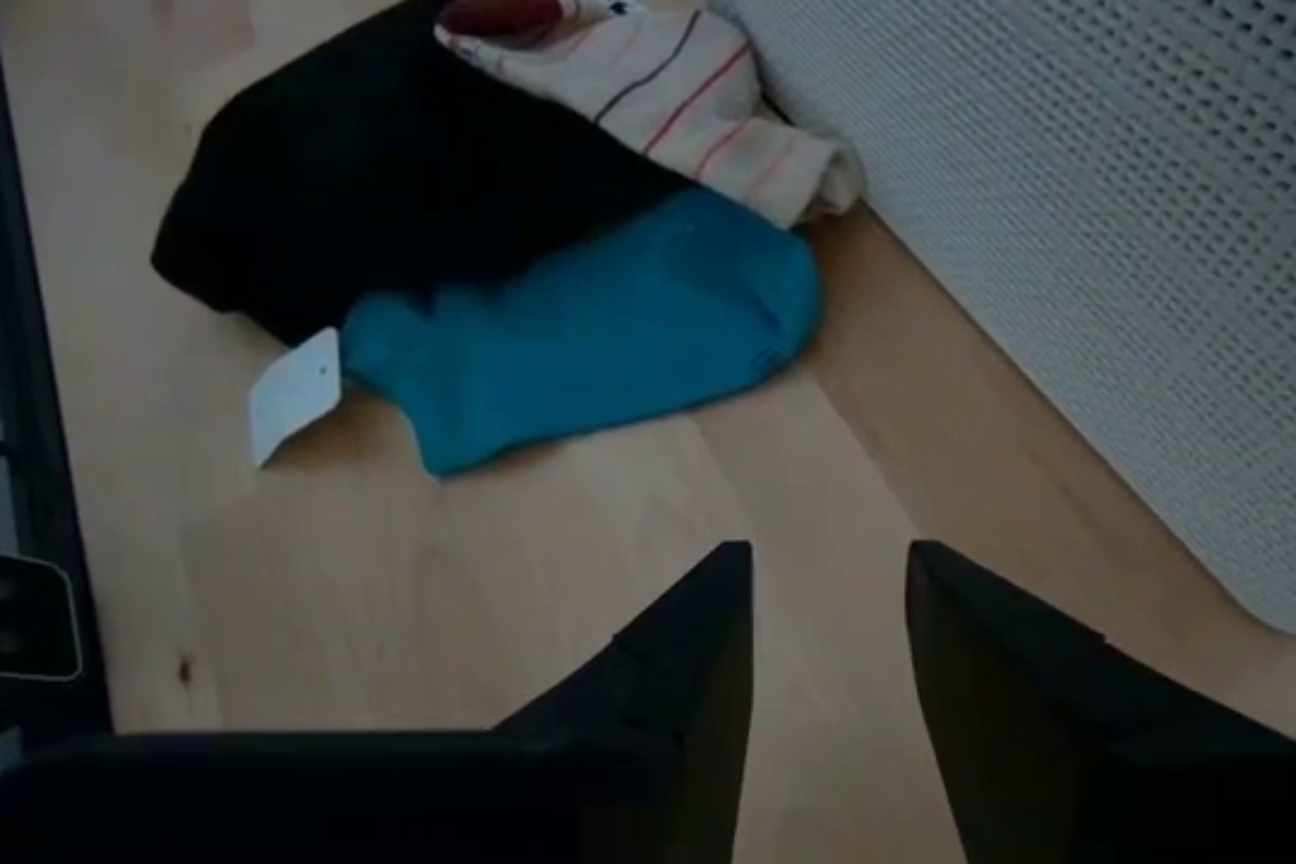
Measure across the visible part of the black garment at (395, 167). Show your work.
Actual span ~ 15.1 cm
Opposite edges: (166, 278), (536, 100)
Apparent span = sqrt((536 - 166)**2 + (278 - 100)**2) = 411 px
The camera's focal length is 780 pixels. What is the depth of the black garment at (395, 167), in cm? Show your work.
Distance = focal length * actual span / apparent span = 780 * 15.1 / 411 = 28.7 cm
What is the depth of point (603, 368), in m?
0.274
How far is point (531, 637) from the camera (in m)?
0.244
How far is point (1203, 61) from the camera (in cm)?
13.1
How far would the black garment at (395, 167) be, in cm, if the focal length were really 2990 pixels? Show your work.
Distance = focal length * actual span / apparent span = 2990 * 15.1 / 411 = 109.9 cm
